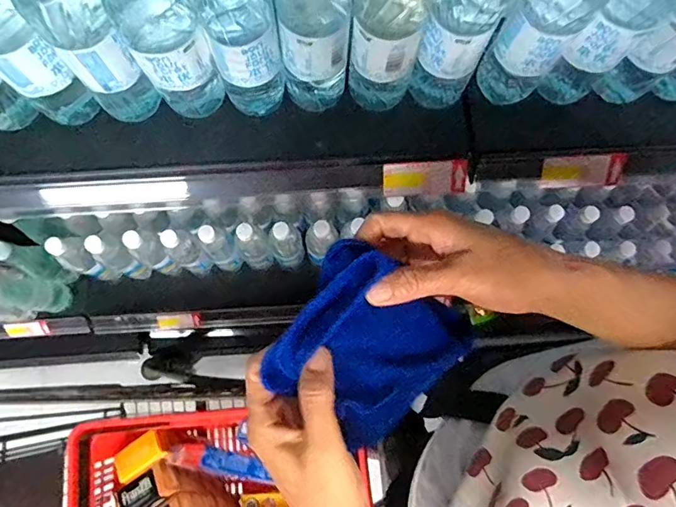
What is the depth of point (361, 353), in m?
0.314
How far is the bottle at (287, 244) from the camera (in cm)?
91.3
